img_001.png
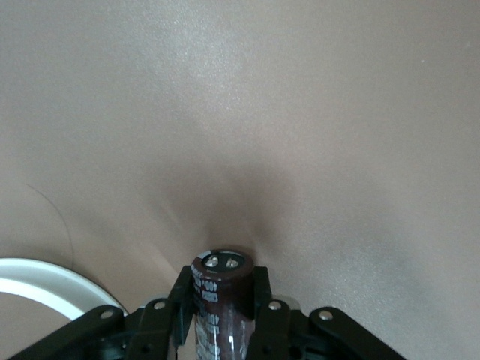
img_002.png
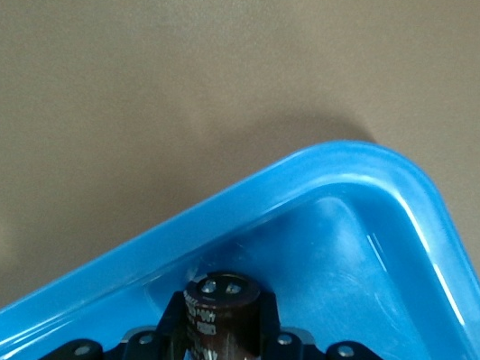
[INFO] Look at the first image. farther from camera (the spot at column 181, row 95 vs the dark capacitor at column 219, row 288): the spot at column 181, row 95
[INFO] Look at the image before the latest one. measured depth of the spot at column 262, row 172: 16.2 cm
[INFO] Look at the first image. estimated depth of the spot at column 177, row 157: 16.2 cm
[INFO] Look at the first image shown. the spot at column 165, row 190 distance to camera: 16.5 cm
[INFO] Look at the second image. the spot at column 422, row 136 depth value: 13.9 cm
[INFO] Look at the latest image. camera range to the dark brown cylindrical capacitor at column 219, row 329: 12.6 cm
